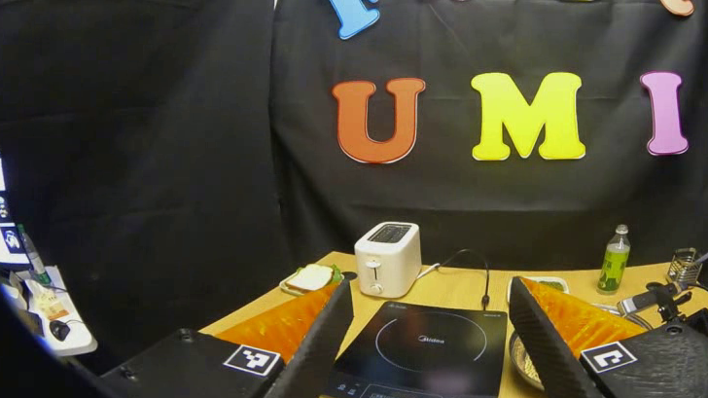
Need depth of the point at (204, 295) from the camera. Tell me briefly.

Roughly 940 mm.

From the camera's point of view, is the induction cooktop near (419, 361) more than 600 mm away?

no

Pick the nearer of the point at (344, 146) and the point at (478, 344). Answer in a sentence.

The point at (478, 344) sits closer.

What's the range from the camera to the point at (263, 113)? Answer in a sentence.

I'd say 1064 mm.

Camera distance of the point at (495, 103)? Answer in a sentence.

It's roughly 794 mm from the lens.

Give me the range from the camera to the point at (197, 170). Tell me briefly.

Somewhere near 915 mm.

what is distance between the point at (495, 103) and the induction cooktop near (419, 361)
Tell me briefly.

Estimated: 782 mm.

